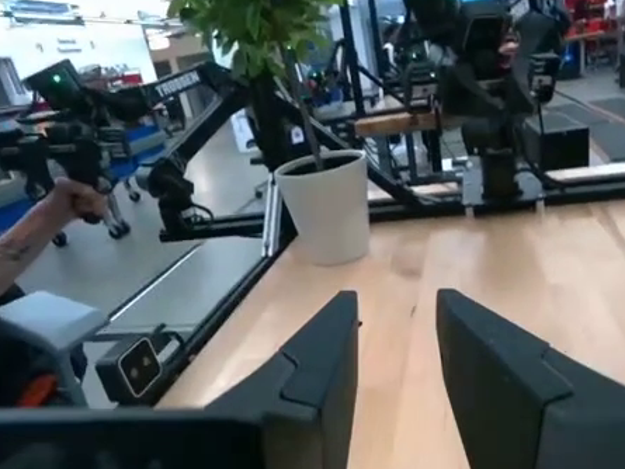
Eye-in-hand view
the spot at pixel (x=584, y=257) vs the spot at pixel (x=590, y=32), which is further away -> The spot at pixel (x=590, y=32) is deeper.
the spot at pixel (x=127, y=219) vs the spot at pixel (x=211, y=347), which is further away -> The spot at pixel (x=127, y=219) is deeper.
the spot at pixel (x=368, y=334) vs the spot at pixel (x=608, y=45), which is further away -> The spot at pixel (x=608, y=45) is deeper.
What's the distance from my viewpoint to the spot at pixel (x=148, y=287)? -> It's roughly 3.26 m from the lens.
